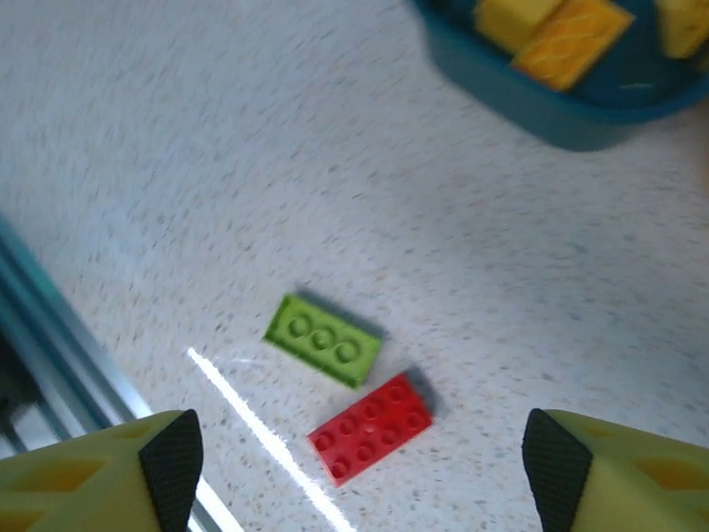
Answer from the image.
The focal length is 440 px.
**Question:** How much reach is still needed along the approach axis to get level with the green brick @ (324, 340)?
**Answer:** Approx. 14.1 cm

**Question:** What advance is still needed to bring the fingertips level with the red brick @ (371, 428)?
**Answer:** Approx. 10.2 cm

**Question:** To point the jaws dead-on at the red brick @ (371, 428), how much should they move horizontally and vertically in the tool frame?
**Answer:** Right 0.6 cm / down 10.6 cm

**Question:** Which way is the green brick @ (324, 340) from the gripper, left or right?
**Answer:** Left

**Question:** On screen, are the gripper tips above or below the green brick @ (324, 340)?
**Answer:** Below

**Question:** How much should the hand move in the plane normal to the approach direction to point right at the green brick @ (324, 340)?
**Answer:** Left 2.1 cm / down 7.7 cm

